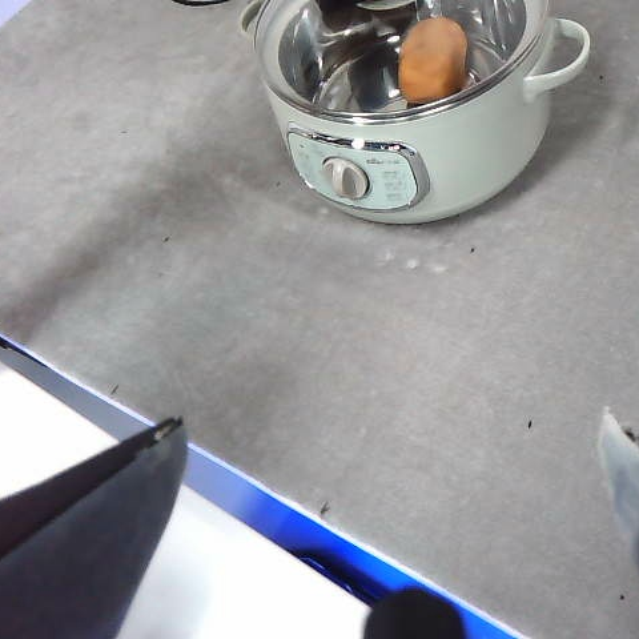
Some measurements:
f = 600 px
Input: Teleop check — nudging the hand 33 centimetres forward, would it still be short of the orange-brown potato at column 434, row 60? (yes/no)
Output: yes
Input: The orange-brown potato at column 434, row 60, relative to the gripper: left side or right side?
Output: The answer is right.
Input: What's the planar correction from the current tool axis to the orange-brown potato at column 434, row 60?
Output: You'd move 2.5 centimetres to the right and 9.1 centimetres up.
